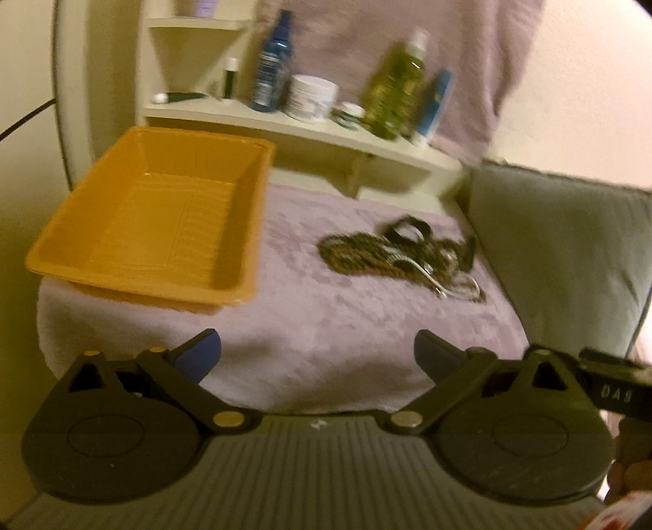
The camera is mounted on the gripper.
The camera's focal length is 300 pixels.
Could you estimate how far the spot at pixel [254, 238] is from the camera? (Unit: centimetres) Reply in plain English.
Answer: Relative to the camera, the spot at pixel [254, 238] sits at a depth of 26.3 cm.
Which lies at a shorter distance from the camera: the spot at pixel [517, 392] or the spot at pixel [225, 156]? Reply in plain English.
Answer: Between the spot at pixel [517, 392] and the spot at pixel [225, 156], the lens is nearest to the spot at pixel [517, 392].
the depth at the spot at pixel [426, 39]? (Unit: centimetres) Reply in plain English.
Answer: The camera is separated from the spot at pixel [426, 39] by 33.4 cm.
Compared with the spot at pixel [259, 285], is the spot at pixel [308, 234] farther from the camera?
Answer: yep
